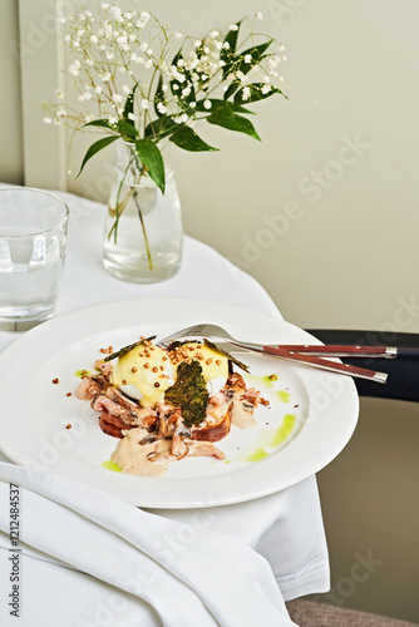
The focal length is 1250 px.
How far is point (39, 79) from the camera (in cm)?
130.3
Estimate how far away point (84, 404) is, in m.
0.96
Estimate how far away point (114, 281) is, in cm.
117.1
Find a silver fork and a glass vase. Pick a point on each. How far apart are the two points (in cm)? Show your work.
Silver fork: pixel (272, 351), depth ≈ 103.7 cm
Glass vase: pixel (142, 223), depth ≈ 113.7 cm
Offset in the image plane ≈ 16.0 cm
Depth offset = 113.7 - 103.7 = 10.0 cm
Straight-line distance = √(offset in the image plane² + depth offset²) = √(16.0² + 10.0²) = 18.9 cm
